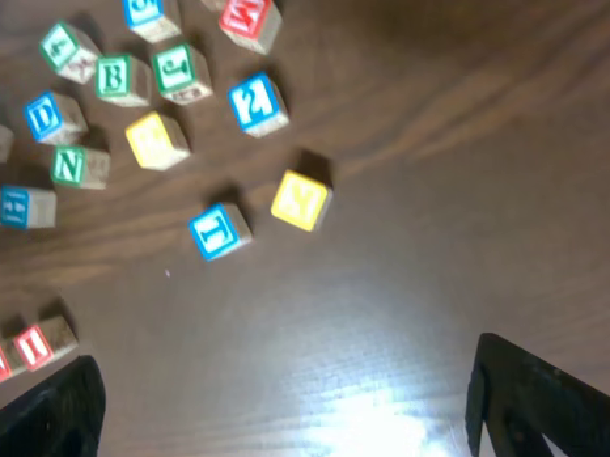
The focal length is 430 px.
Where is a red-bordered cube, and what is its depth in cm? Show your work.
Pixel: (33, 345)
Edges: (24, 332), (44, 366)
Size in the image = sqrt((44 - 24)^2 + (366 - 332)^2) = 39 px
Real size: about 3.3 cm
Depth = focal length * real size / size in the image = 430 * 3.3 / 39 = 36.4 cm
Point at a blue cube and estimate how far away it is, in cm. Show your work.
Pixel: (257, 101)
Edges: (245, 81), (270, 132)
Size in the image = sqrt((270 - 245)^2 + (132 - 81)^2) = 57 px
Real size: about 3.8 cm
Depth = focal length * real size / size in the image = 430 * 3.8 / 57 = 28.7 cm
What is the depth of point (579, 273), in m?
0.266
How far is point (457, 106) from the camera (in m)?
0.282
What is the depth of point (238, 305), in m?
0.329
